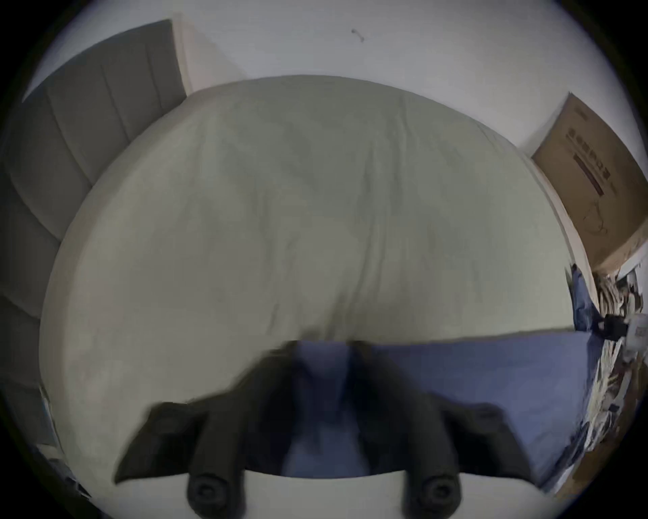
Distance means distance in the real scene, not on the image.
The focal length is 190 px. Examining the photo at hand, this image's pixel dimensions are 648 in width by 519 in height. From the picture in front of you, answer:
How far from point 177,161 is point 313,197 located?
205 millimetres

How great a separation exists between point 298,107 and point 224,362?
36.1 cm

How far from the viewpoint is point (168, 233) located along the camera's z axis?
0.136m

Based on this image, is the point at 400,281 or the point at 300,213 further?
the point at 300,213

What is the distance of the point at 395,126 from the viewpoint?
0.808ft

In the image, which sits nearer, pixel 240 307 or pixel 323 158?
pixel 240 307

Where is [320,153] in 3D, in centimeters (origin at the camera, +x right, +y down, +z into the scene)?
(-0.4, -11.7, 18.9)

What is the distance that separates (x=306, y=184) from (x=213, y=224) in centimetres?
8.9

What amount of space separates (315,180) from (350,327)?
5.08 inches

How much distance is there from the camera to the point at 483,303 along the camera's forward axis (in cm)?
12.4

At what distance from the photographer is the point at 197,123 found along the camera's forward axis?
9.51 inches

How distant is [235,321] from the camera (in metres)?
0.111

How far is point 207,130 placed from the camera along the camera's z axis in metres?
0.222

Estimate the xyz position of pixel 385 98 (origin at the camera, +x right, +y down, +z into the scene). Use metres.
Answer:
(0.145, -0.384, 0.333)

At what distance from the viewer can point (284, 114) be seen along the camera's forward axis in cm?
24.1

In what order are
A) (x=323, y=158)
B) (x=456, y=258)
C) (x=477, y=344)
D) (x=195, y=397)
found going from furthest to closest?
(x=323, y=158) → (x=456, y=258) → (x=477, y=344) → (x=195, y=397)

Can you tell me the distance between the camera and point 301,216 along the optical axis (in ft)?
0.487

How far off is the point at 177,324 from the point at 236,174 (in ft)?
0.483

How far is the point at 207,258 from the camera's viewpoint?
5.05 inches

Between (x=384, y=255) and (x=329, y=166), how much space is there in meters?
0.109

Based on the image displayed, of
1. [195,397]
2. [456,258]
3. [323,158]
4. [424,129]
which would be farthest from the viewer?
[424,129]

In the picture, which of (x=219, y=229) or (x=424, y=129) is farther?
(x=424, y=129)

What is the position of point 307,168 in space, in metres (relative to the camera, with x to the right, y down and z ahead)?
(-0.016, -0.091, 0.176)
